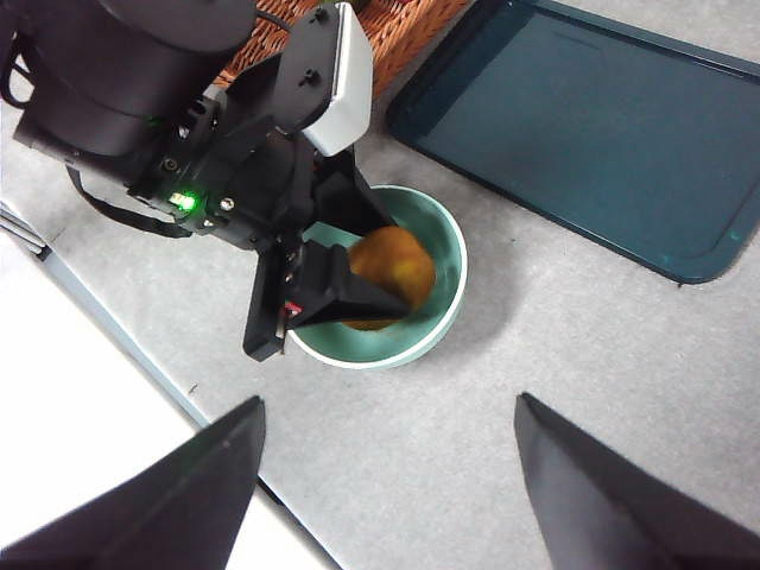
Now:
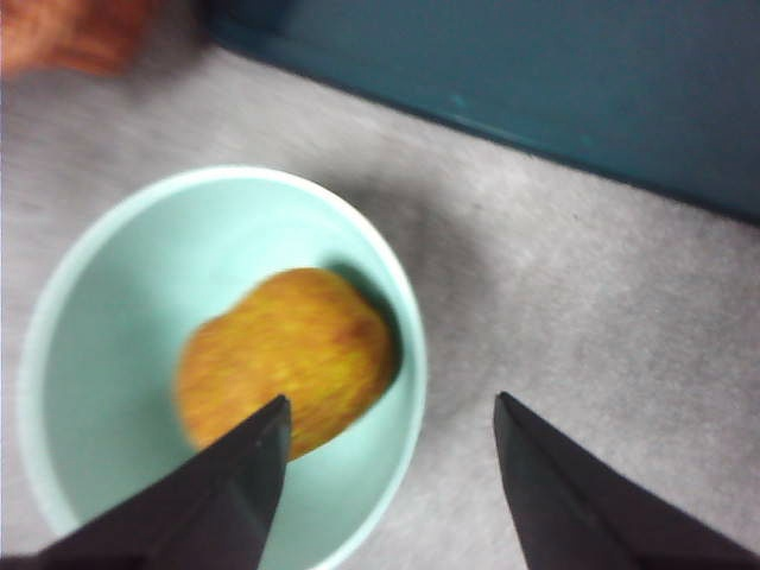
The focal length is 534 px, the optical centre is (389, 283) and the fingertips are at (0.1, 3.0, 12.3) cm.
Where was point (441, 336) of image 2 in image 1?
[477, 301]
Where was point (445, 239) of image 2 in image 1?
[492, 252]
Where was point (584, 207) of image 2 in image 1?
[570, 249]
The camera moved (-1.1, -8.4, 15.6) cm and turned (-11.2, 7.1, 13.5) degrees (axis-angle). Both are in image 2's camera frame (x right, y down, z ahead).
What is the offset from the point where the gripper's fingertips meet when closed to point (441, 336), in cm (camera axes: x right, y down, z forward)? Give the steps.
In image 1: (477, 301)
Lens distortion: small
Without the rotation = (477, 301) rotated by (11.2, -7.1, -13.5) degrees = (401, 184)
Shift in y = 184 - 336 = -152 px
Pixels from centre = 184 - 283 = -99 px
Depth = (focal length × move down - pixels from centre × move ahead) / shift = (534 × (-8.4) - (-99) × 15.6) / (-152) = (-4485.6 - (-1544.4)) / (-152) = -2941.2 / (-152) = 19.3 cm
Right of the camera = (x - centre x) × depth / focal length = (441 - 389) × 19.3 / 534 = 1.9 cm
Down from the camera = (y - centre y) × depth / focal length = (336 - 283) × 19.3 / 534 = 1.9 cm
From the fingertips = (right, down, depth) - fingertips = (1.9, 1.9, 19.3) - (0.1, 3.0, 12.3) = (1.8, -1.1, 7.0) cm
Is that point where the fingertips would close? no
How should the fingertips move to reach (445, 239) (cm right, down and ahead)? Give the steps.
In image 1: (492, 252)
Lens distortion: small
Without the rotation = (492, 252) rotated by (11.2, -7.1, -13.5) degrees = (405, 131)
Shift in y = 131 - 239 = -108 px
Pixels from centre = 131 - 283 = -152 px
Depth = (focal length × move down - pixels from centre × move ahead) / shift = (534 × (-8.4) - (-152) × 15.6) / (-108) = (-4485.6 - (-2371.2)) / (-108) = -2114.4 / (-108) = 19.6 cm
Right of the camera = (x - centre x) × depth / focal length = (445 - 389) × 19.6 / 534 = 2.1 cm
Down from the camera = (y - centre y) × depth / focal length = (239 - 283) × 19.6 / 534 = -1.6 cm
From the fingertips = (right, down, depth) - fingertips = (2.1, -1.6, 19.6) - (0.1, 3.0, 12.3) = (2.0, -4.6, 7.3) cm
Is that point where the fingertips would close? no
